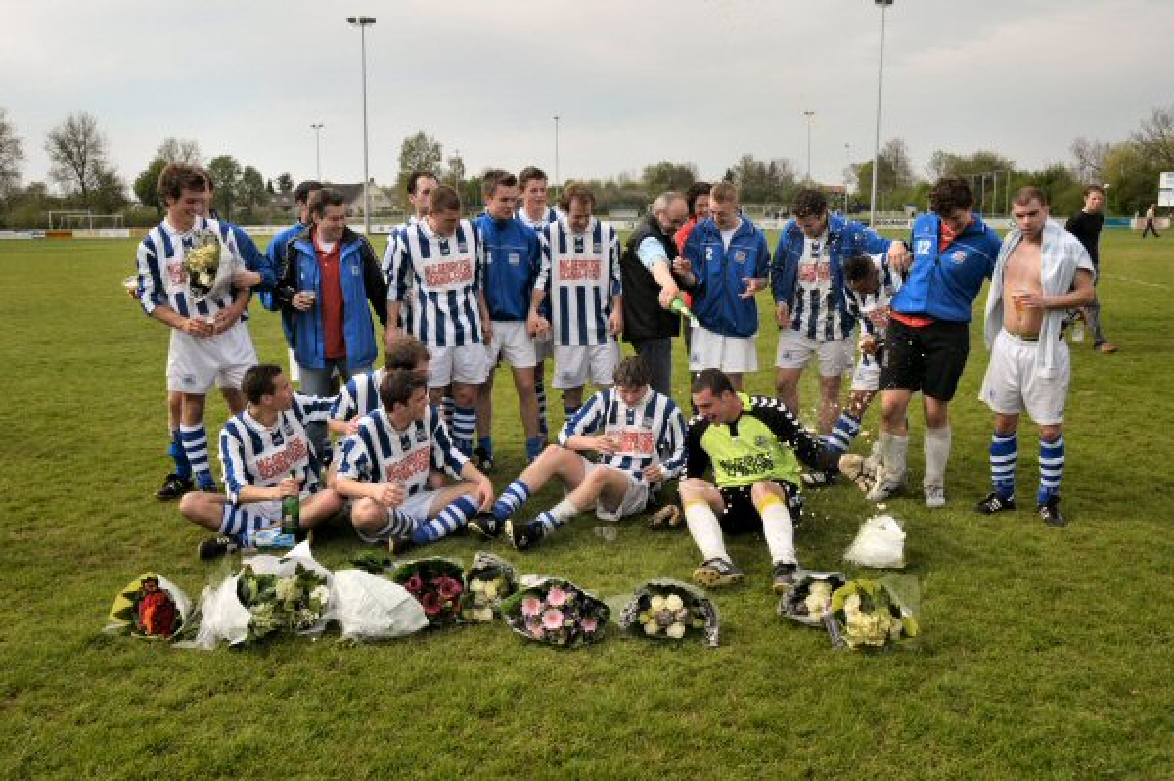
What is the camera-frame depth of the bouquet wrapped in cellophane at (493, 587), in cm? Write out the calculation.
Edge pixels: (486, 551), (486, 622)
Physical span across the line of sight ≈ 35.9 cm
Span in pixels = 622 − 551 = 71 px
Focal length ≈ 890 px
Depth = focal length × physical span ÷ span in pixels = 890 × 35.9 ÷ 71 = 450.0 cm
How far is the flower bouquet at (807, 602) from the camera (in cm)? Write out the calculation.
Edge pixels: (829, 571), (800, 624)
Physical span across the line of sight ≈ 29.7 cm
Span in pixels = √((829 − 800)² + (624 − 571)²) = 60 px
Depth = focal length × physical span ÷ span in pixels = 890 × 29.7 ÷ 60 = 440.6 cm
